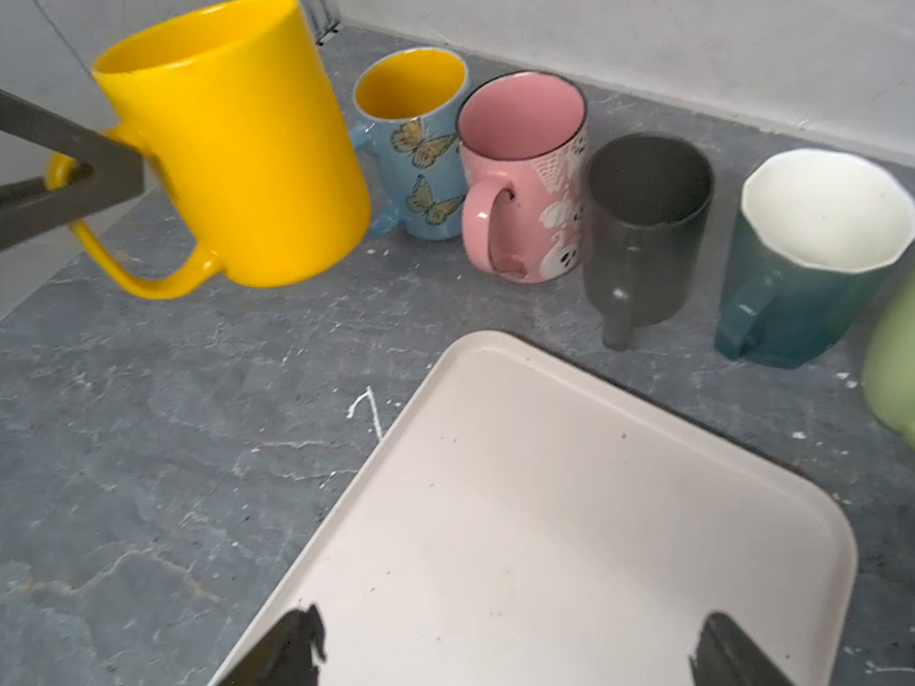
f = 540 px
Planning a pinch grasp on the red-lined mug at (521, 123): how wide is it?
approx. 7.3 cm
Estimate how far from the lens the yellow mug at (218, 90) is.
approx. 18.9 cm
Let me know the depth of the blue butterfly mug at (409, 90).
approx. 42.6 cm
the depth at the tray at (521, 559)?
approx. 31.4 cm
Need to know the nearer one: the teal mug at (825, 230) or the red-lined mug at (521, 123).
the teal mug
